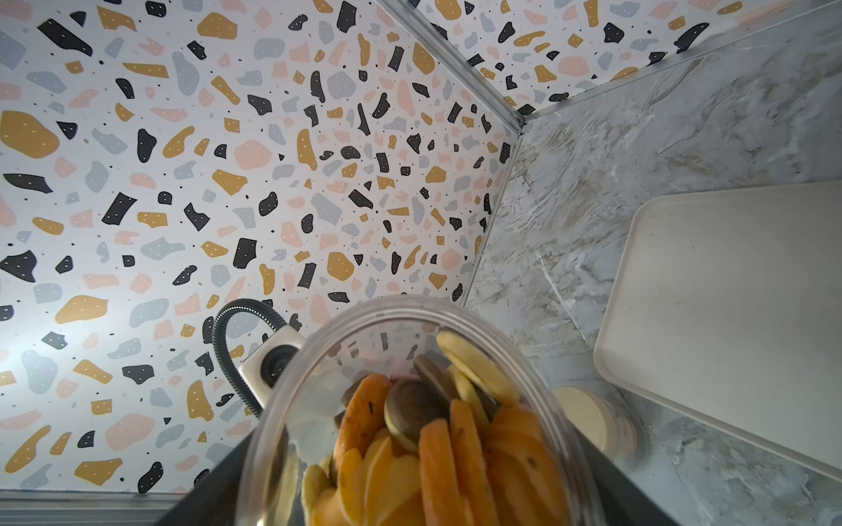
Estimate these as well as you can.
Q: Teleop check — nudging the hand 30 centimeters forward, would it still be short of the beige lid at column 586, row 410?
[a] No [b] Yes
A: [a]
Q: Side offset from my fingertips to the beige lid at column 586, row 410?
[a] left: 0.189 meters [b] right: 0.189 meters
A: [b]
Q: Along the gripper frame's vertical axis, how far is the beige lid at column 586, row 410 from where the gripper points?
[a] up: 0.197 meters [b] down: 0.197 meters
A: [b]
